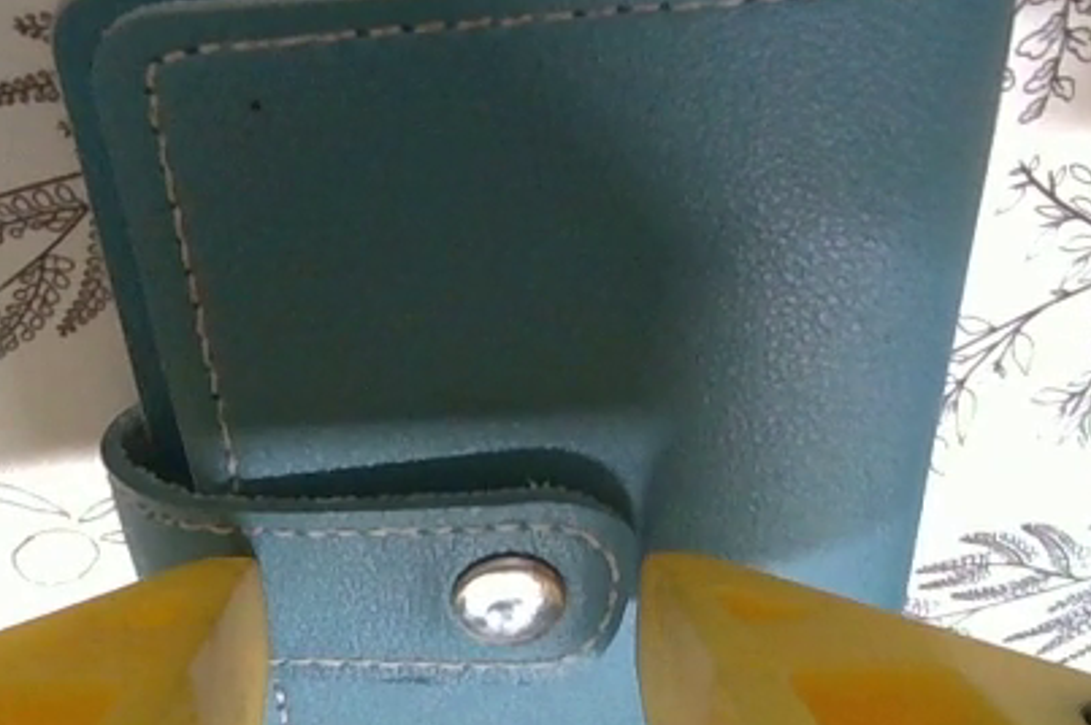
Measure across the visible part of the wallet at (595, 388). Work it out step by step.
Real size ≈ 7.5 cm
Endpoints: (105, 444), (949, 348)
Size in pixels = √((949 − 105)² + (444 − 348)²) = 849 px
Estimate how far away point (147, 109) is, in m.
0.07
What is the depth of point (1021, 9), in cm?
10.4
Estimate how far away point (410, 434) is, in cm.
8.7
